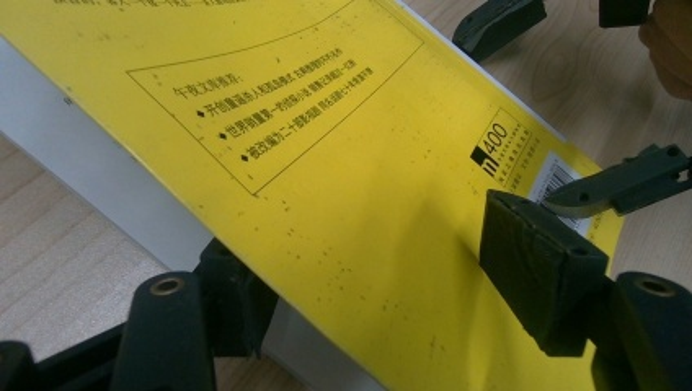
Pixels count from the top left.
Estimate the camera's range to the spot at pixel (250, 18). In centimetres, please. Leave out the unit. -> 11.9
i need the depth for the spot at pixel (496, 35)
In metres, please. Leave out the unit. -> 0.166
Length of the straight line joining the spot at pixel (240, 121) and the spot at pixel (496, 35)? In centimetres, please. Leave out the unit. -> 13.8
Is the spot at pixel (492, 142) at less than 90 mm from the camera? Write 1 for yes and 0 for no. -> 0
